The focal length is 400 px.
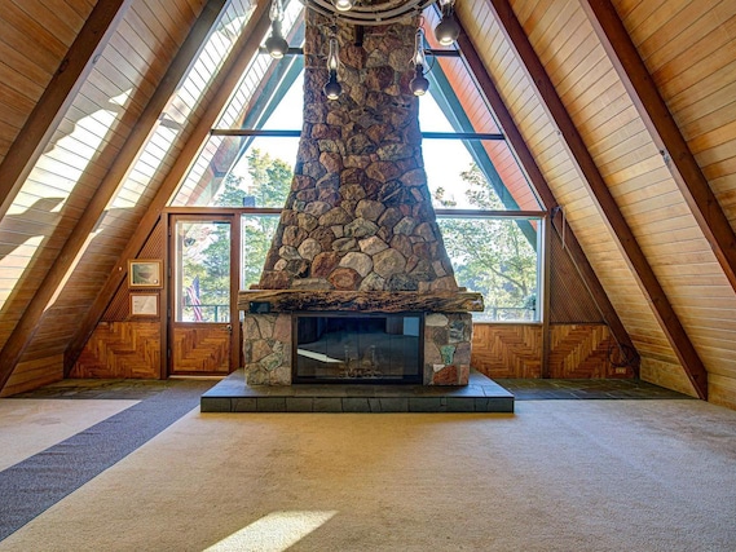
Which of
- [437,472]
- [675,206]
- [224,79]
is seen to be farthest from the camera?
[224,79]

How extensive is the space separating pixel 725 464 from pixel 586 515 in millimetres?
1513

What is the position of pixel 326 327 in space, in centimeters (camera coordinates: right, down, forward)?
(-45, 56, 433)

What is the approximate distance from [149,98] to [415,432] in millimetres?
4059

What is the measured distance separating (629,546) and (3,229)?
4824 mm

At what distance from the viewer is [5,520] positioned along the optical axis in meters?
2.15

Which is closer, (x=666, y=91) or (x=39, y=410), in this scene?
(x=666, y=91)

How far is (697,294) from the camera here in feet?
12.9

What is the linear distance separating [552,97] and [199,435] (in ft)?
15.0

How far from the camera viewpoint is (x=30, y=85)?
108 inches

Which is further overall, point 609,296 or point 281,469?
point 609,296

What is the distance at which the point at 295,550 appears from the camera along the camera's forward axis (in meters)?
1.96

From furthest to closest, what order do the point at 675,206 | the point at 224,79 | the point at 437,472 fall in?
the point at 224,79
the point at 675,206
the point at 437,472

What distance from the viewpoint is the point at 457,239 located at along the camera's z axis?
5.53 m

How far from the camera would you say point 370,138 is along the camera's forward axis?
4.43 metres

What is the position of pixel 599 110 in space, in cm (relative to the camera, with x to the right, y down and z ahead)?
(214, -153, 374)

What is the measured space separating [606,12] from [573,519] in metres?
3.47

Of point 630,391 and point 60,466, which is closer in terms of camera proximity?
point 60,466

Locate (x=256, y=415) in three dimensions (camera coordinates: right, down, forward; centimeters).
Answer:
(-107, 134, 382)

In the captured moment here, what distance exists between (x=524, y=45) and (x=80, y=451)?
5.27 meters

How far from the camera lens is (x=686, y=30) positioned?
2745 mm

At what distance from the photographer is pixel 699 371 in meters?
4.58

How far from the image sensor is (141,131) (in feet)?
13.0
